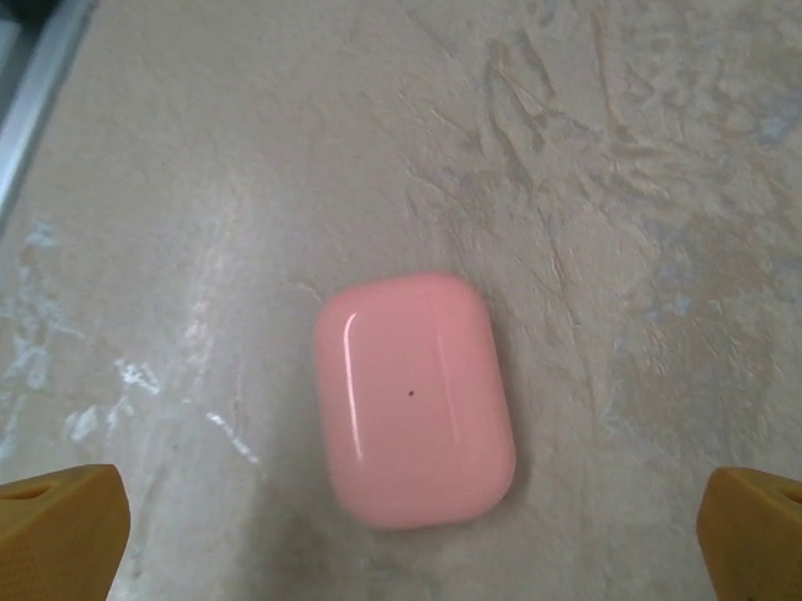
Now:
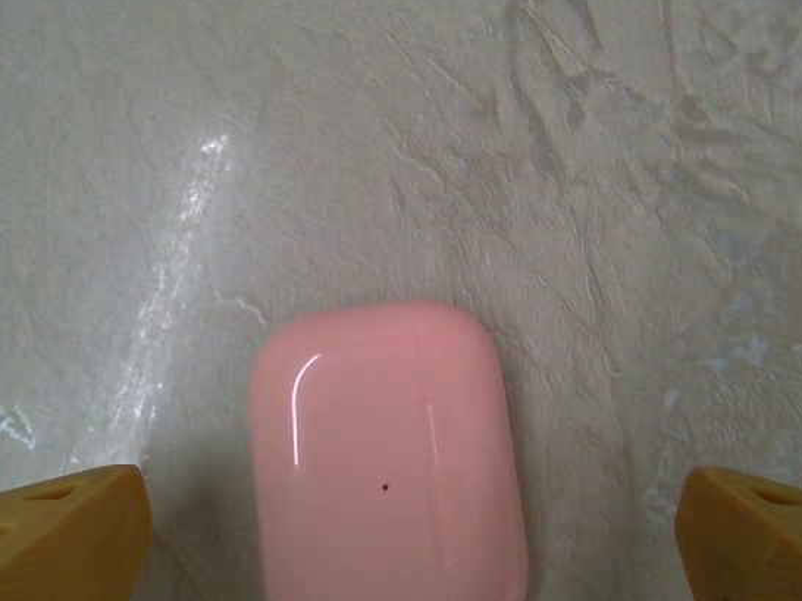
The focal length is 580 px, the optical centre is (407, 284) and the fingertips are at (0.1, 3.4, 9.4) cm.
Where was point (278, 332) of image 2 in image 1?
[330, 300]
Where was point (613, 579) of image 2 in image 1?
[582, 475]
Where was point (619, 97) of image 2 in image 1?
[569, 128]
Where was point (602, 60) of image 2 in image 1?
[556, 103]
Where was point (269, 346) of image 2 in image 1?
[325, 308]
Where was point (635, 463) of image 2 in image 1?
[595, 390]
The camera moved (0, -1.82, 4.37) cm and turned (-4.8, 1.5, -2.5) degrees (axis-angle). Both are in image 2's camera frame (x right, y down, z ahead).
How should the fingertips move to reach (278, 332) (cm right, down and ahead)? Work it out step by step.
In image 1: (330, 300)
Lens distortion: small
Corrected for the turn = (330, 300) rotated by (4.8, -1.5, 2.5) degrees = (315, 248)
Disparity in y = 248 - 332 = -84 px
Pixels from centre = 248 - 284 = -36 px
Depth = (focal length * move down - pixels from centre * move ahead) / disparity = (580 * (-1.82) - (-36) * 4.37) / (-84) = (-1055.6 - (-157.32)) / (-84) = -898.28 / (-84) = 10.7 cm
Right of the camera = (x - centre x) * depth / focal length = (278 - 407) * 10.7 / 580 = -2.4 cm
Down from the camera = (y - centre y) * depth / focal length = (332 - 284) * 10.7 / 580 = 0.9 cm
Offset = (right, down, depth) - fingertips = (-2.4, 0.9, 10.7) - (0.1, 3.4, 9.4) = (-2.5, -2.5, 1.3) cm
Between the fingers? no
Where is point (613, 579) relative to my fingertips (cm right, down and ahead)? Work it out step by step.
In image 1: (582, 475)
Lens distortion: small
Corrected for the turn = (582, 475) rotated by (4.8, -1.5, 2.5) degrees = (554, 428)
Disparity in y = 428 - 579 = -151 px
Pixels from centre = 428 - 284 = 144 px
Depth = (focal length * move down - pixels from centre * move ahead) / disparity = (580 * (-1.82) - 144 * 4.37) / (-151) = (-1055.6 - 629.28) / (-151) = -1684.88 / (-151) = 11.2 cm
Right of the camera = (x - centre x) * depth / focal length = (613 - 407) * 11.2 / 580 = 4.0 cm
Down from the camera = (y - centre y) * depth / focal length = (579 - 284) * 11.2 / 580 = 5.7 cm
Offset = (right, down, depth) - fingertips = (4.0, 5.7, 11.2) - (0.1, 3.4, 9.4) = (3.9, 2.3, 1.8) cm
Between the fingers? no
